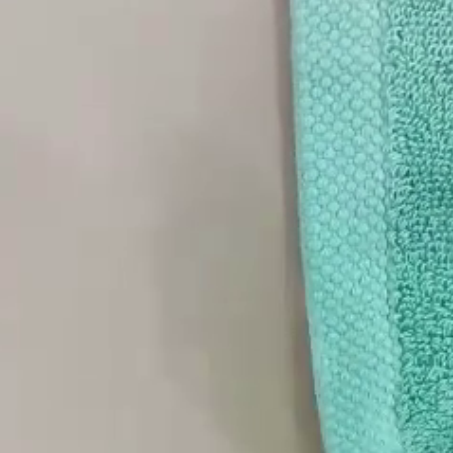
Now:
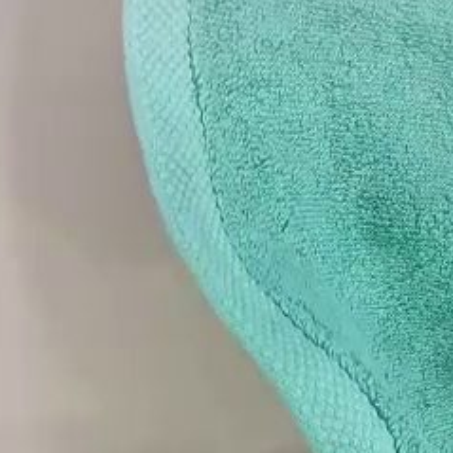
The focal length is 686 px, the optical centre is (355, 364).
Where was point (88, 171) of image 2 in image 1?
[269, 78]
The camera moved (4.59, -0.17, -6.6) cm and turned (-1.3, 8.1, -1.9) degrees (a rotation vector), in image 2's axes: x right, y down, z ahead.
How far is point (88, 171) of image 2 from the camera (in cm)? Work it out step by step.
Match in image 1: (269, 78)
Lens distortion: too large to triangulate
Depth ≈ 18.2 cm
